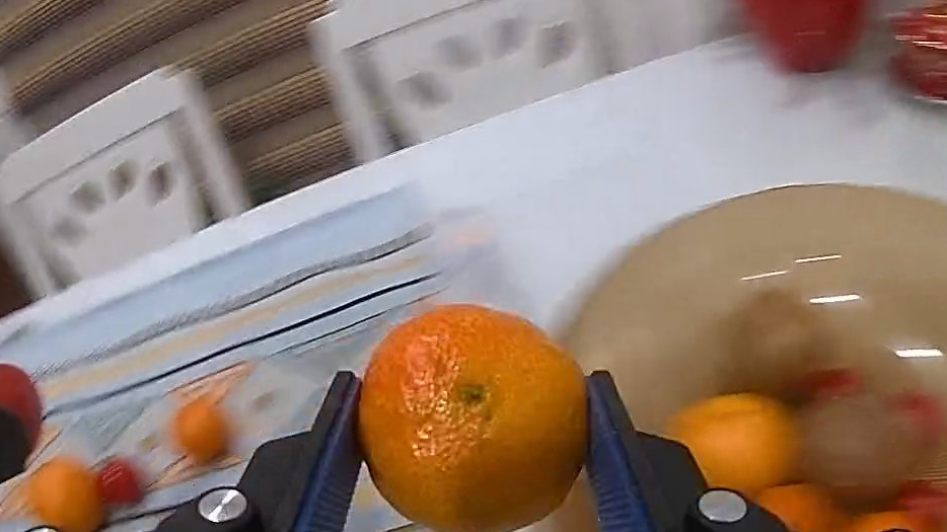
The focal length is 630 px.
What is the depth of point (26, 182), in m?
0.757
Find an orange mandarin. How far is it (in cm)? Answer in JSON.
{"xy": [474, 419], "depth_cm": 10.3}
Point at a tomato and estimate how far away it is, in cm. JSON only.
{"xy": [1, 391], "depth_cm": 12.4}
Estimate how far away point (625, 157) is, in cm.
54.4
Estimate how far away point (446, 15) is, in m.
0.731
